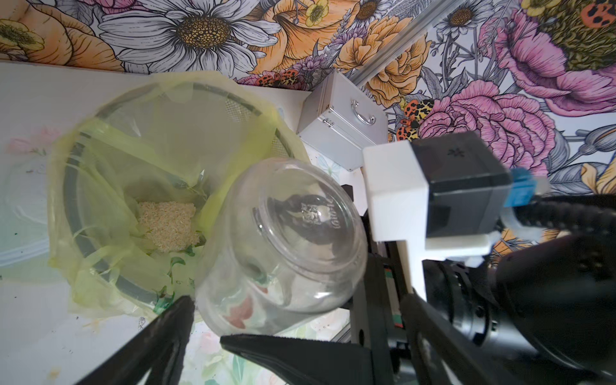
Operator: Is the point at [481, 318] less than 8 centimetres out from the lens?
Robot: No.
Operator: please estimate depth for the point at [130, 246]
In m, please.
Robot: Roughly 0.188 metres.
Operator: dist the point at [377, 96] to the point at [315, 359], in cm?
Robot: Roughly 85.6 centimetres.
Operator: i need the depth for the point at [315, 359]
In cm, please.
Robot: Roughly 10.2 centimetres.
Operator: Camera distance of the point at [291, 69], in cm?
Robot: Roughly 65.2 centimetres.
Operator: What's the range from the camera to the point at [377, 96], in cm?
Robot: Roughly 80.9 centimetres.
